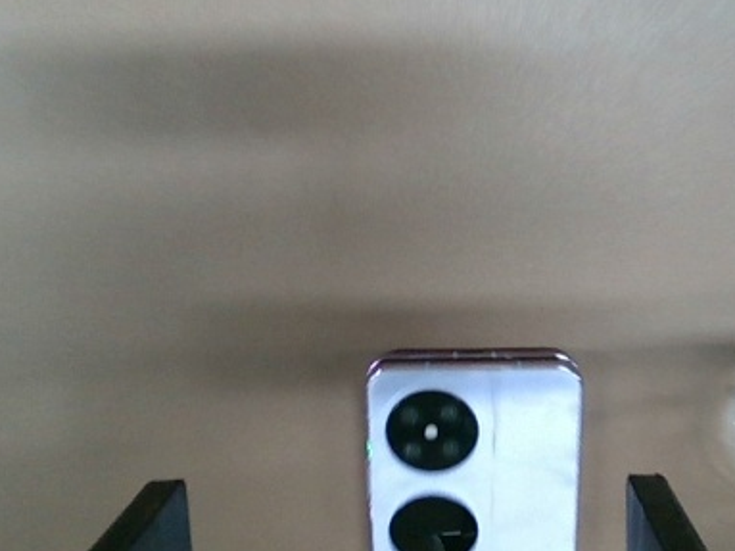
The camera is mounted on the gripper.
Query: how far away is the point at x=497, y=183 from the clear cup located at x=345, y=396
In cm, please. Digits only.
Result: not in view
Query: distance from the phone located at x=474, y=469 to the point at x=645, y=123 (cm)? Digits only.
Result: 13.1
